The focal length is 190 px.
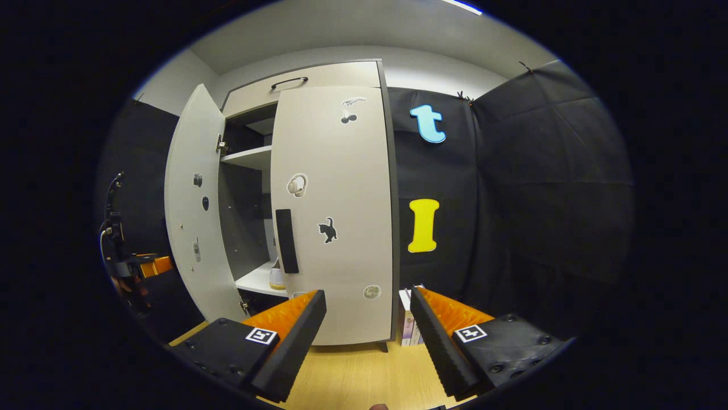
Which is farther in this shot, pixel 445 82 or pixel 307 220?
pixel 445 82

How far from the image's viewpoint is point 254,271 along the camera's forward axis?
0.57m

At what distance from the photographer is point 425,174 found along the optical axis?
923 millimetres

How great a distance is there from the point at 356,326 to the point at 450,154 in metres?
1.03

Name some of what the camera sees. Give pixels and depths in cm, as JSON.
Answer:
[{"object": "pale shoe", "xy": [277, 278], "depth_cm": 46.5}, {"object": "shelf", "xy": [255, 282], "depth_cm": 47.6}]

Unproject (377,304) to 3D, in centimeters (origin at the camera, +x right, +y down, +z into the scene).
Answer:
(3.4, 28.3, 42.1)

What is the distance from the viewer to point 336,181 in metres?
0.39

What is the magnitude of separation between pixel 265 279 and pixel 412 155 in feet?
3.05

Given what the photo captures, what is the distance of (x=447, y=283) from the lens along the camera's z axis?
38.54 inches

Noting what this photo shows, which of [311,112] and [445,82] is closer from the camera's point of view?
[311,112]

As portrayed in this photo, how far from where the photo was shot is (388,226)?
0.41 m

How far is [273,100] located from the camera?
0.38 m

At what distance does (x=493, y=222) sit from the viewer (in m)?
0.82

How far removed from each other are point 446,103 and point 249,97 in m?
1.10

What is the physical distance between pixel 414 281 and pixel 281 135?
1.02m

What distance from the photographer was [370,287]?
0.41 m

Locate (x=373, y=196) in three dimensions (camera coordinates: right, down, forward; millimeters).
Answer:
(20, -33, 400)

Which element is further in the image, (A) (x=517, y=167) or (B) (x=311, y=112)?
(A) (x=517, y=167)
